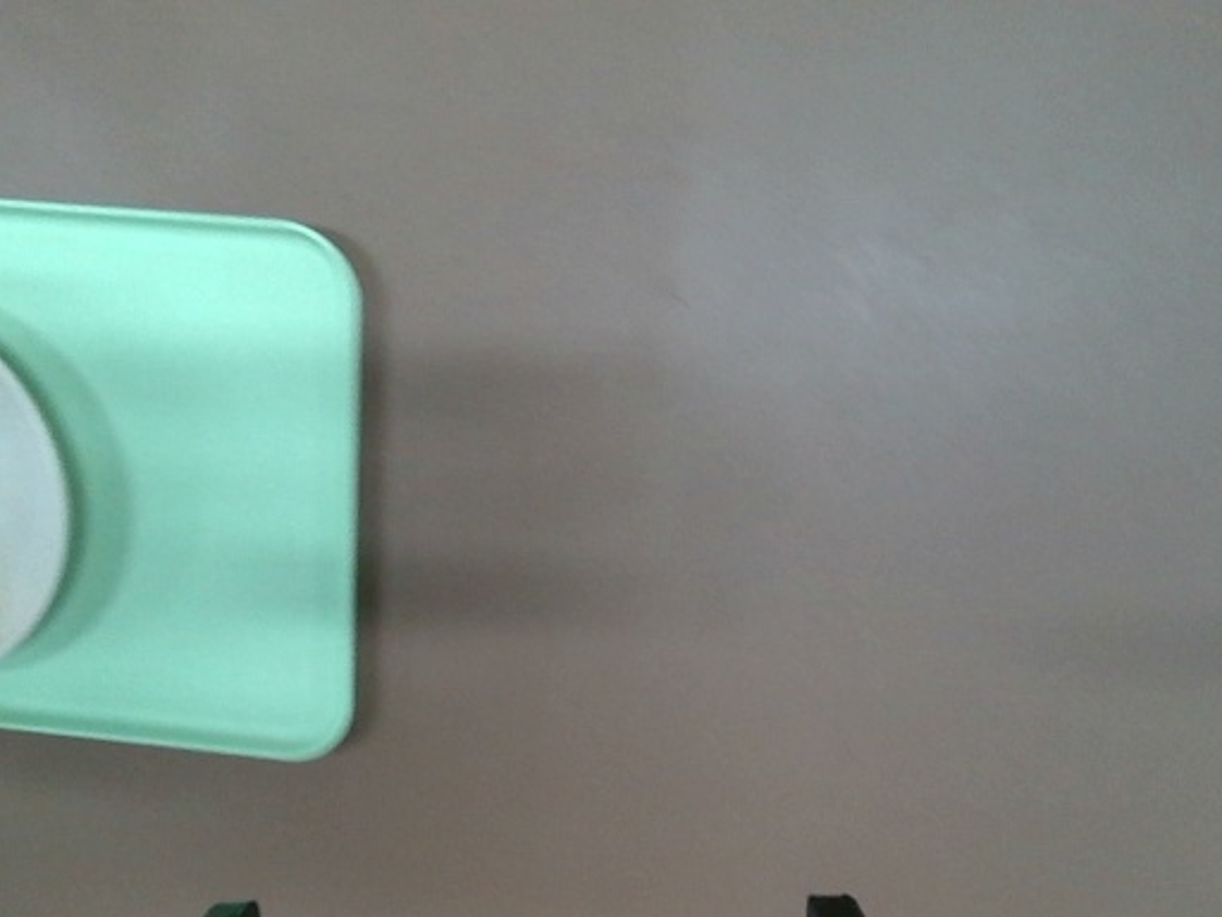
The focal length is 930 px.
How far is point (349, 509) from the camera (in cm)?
45.3
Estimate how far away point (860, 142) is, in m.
0.40
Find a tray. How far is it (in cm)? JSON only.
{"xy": [180, 347], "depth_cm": 43.9}
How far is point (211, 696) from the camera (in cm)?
48.6
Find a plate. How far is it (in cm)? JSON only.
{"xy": [5, 471], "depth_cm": 45.7}
